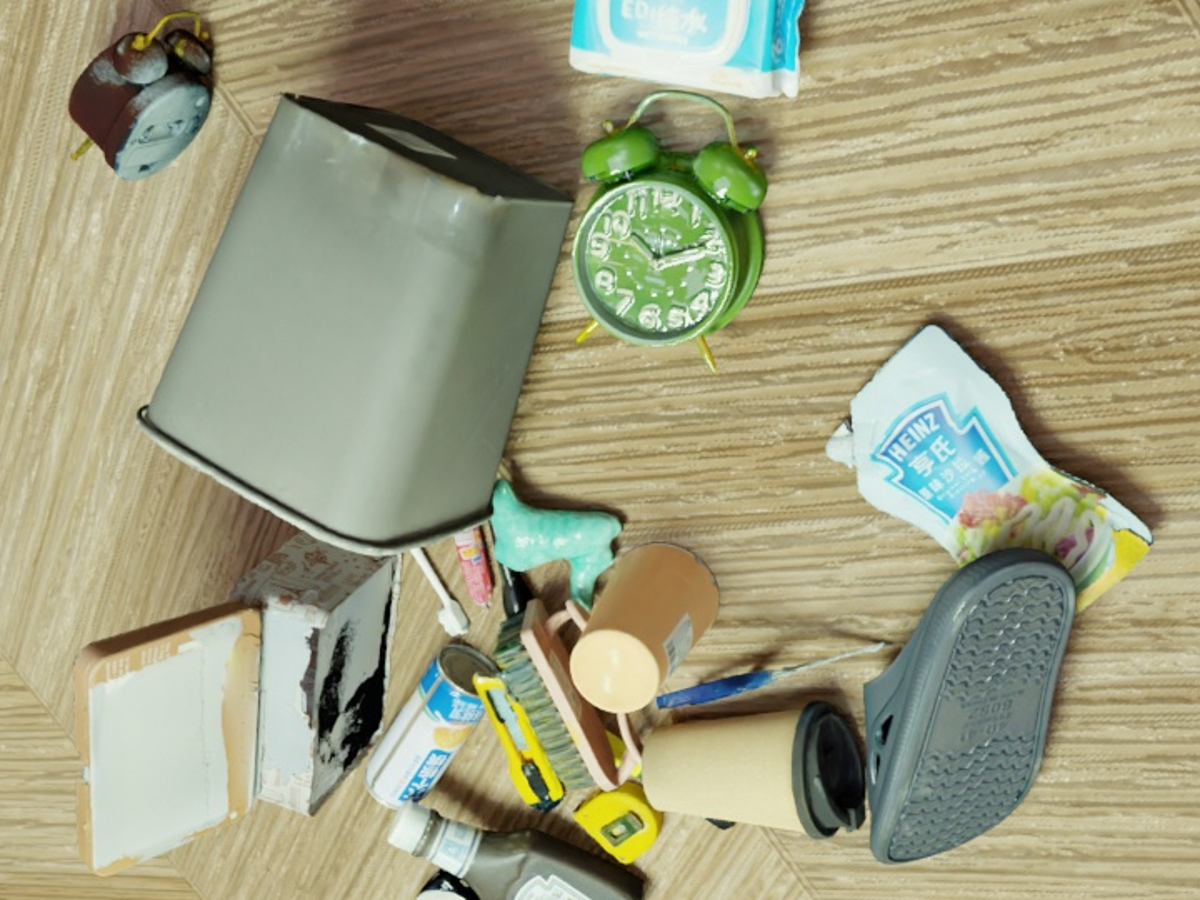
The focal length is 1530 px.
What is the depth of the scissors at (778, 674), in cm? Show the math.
Opposite edges: (656, 704), (891, 644)
Real size parallel to the image plane ≈ 15.9 cm
Size in the image = √((891 − 656)² + (704 − 644)²) = 243 px
Distance from the camera = focal length × real size ÷ size in the image = 1530 × 15.9 ÷ 243 = 100.1 cm
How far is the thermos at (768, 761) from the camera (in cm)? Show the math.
Opposite edges: (645, 794), (863, 759)
Real size parallel to the image plane ≈ 15.1 cm
Size in the image = √((863 − 645)² + (794 − 759)²) = 221 px
Distance from the camera = focal length × real size ÷ size in the image = 1530 × 15.1 ÷ 221 = 104.5 cm
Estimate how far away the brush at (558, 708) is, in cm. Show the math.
Opposite edges: (518, 615), (612, 788)
Real size parallel to the image plane ≈ 13.7 cm
Size in the image = √((612 − 518)² + (788 − 615)²) = 197 px
Distance from the camera = focal length × real size ÷ size in the image = 1530 × 13.7 ÷ 197 = 106.4 cm
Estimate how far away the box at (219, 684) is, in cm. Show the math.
Opposite edges: (397, 557), (93, 871)
Real size parallel to the image plane ≈ 30.5 cm
Size in the image = √((397 − 93)² + (871 − 557)²) = 437 px
Distance from the camera = focal length × real size ÷ size in the image = 1530 × 30.5 ÷ 437 = 106.8 cm
